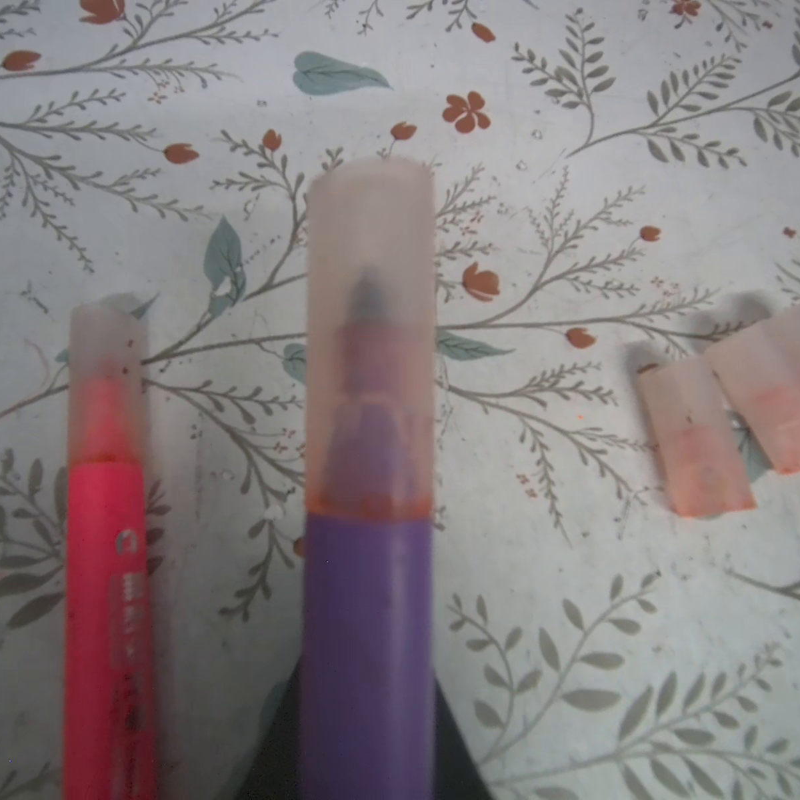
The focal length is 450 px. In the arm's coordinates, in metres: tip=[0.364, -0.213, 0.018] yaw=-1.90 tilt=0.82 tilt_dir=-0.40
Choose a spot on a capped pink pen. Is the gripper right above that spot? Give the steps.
Capped pink pen: at (107, 588)
Where the gripper would land: (355, 655)
Offset right in the image ≈ -0.049 m
Offset up in the image ≈ 0.014 m
Image right, in the arm's axes = (cos(yaw), sin(yaw)) = (cos(-1.90), sin(-1.90)) = (-0.323, -0.946)
Image up, in the arm's axes = (-sin(yaw), cos(yaw)) = (0.946, -0.323)
Move = offset right × image right + offset up × image up = -0.049 × (-0.323, -0.946) + 0.014 × (0.946, -0.323) = (0.029, 0.042) m
Goal = tip + move = (0.364, -0.213) + (0.029, 0.042) = (0.393, -0.171) m
Length of the move = √(0.029² + 0.042²) = 0.051 m
Lined up (within 0.02 m)? 0.051 ≥ 0.02, so no
